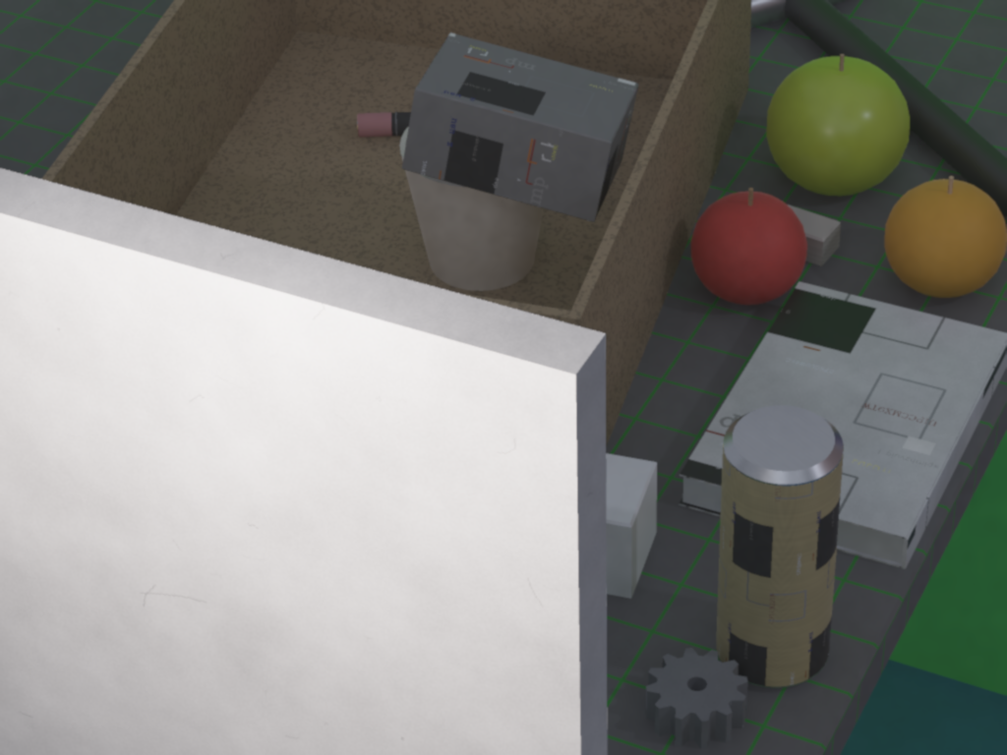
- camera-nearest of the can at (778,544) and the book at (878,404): The can
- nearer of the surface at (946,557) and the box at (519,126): The box at (519,126)
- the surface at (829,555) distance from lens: 1.17 metres
